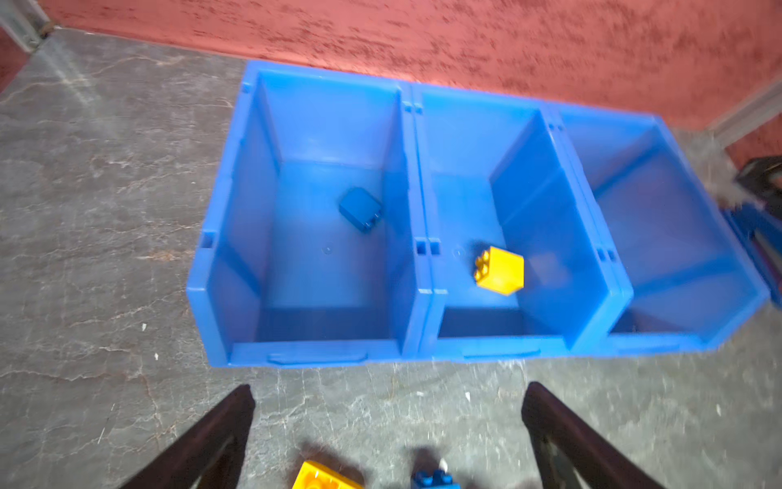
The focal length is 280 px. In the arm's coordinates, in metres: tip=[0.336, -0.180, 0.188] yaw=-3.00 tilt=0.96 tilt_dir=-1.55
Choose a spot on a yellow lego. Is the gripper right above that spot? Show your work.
Yellow lego: pixel (498, 274)
Where the gripper would land: (353, 399)
Gap right in the picture ≈ 0.146 m
Gap up in the picture ≈ 0.109 m
Picture right, in the arm's axes = (cos(yaw), sin(yaw)) = (cos(-3.00), sin(-3.00)) = (-0.990, -0.141)
Picture up, in the arm's axes = (-sin(yaw), cos(yaw)) = (0.141, -0.990)
Move = gap right × picture right + gap up × picture up = 0.146 × (-0.990, -0.141) + 0.109 × (0.141, -0.990) = (-0.129, -0.128) m
Goal = tip + move = (0.336, -0.180) + (-0.129, -0.128) = (0.207, -0.308) m
Distance to move = √((-0.129)² + (-0.128)²) = 0.182 m
Lined up (within 0.02 m)? 0.182 ≥ 0.02, so no
